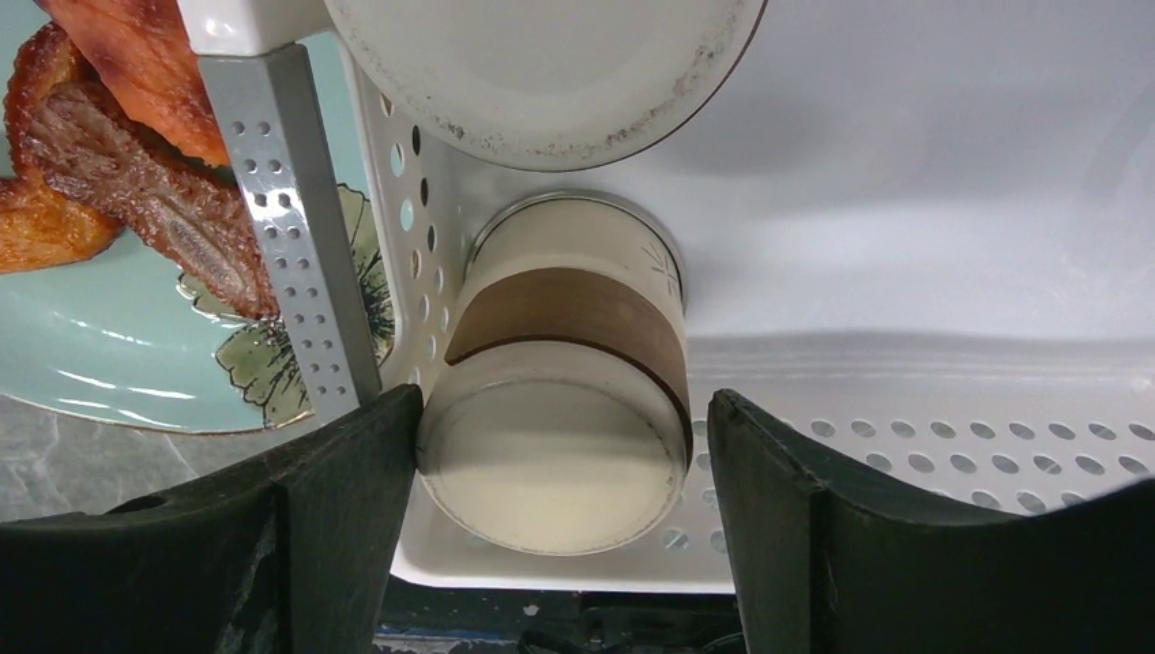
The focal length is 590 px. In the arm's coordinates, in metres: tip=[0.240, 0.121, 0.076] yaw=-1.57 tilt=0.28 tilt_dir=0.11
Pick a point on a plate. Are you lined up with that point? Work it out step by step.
Plate: pixel (130, 353)
Spot straight below the gripper: (565, 398)
Error right in the image ≈ -0.167 m
Error up in the image ≈ -0.030 m, after correcting for the viewing angle (in raw pixels, the point is above the landing spot)
Image right, in the arm's axes = (cos(yaw), sin(yaw)) = (cos(-1.57), sin(-1.57)) = (0.001, -1.000)
Image up, in the arm's axes = (-sin(yaw), cos(yaw)) = (1.000, 0.001)
Move = error right × image right + error up × image up = -0.167 × (0.001, -1.000) + (-0.030) × (1.000, 0.001) = (-0.030, 0.167) m
New position = tip + move = (0.240, 0.121) + (-0.030, 0.167) = (0.210, 0.288) m
Length of the move = √((-0.030)² + 0.167²) = 0.170 m
Lined up (within 0.02 m)? 0.170 ≥ 0.02, so no
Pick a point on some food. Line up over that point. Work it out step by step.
Food: pixel (106, 160)
Spot straight below the gripper: (565, 398)
Error right in the image ≈ -0.128 m
Error up in the image ≈ 0.048 m
Image right, in the arm's axes = (cos(yaw), sin(yaw)) = (cos(-1.57), sin(-1.57)) = (0.001, -1.000)
Image up, in the arm's axes = (-sin(yaw), cos(yaw)) = (1.000, 0.001)
Move = error right × image right + error up × image up = -0.128 × (0.001, -1.000) + 0.048 × (1.000, 0.001) = (0.048, 0.128) m
New position = tip + move = (0.240, 0.121) + (0.048, 0.128) = (0.288, 0.249) m
Length of the move = √(0.048² + 0.128²) = 0.137 m
Lined up before moving (within 0.02 m)? 0.137 ≥ 0.02, so no
